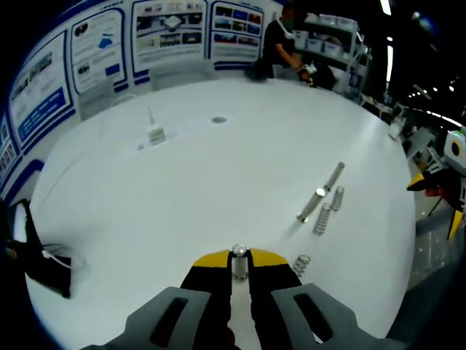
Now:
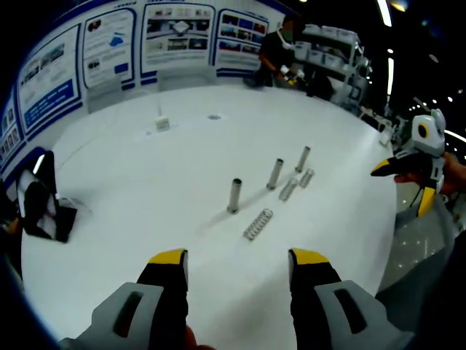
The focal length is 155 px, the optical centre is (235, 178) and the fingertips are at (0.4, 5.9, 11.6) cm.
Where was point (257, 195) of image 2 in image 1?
[286, 233]
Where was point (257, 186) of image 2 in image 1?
[285, 219]
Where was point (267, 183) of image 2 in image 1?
[298, 215]
